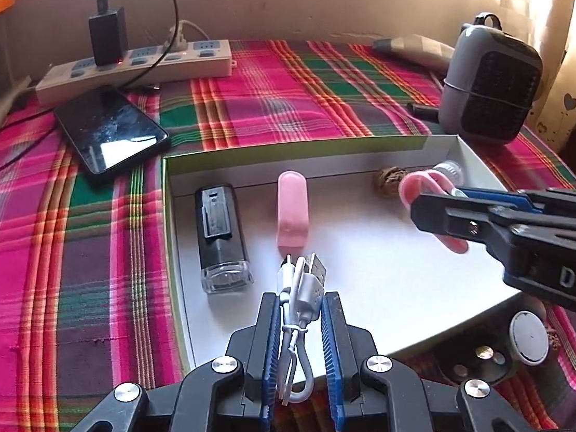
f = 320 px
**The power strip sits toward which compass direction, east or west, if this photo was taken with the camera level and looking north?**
West

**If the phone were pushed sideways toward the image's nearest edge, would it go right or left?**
Left

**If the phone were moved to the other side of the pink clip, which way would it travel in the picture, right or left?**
Right

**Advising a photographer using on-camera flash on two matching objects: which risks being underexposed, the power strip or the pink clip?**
The power strip

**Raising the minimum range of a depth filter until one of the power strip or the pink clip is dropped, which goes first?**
The pink clip

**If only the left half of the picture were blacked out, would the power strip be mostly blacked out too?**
Yes

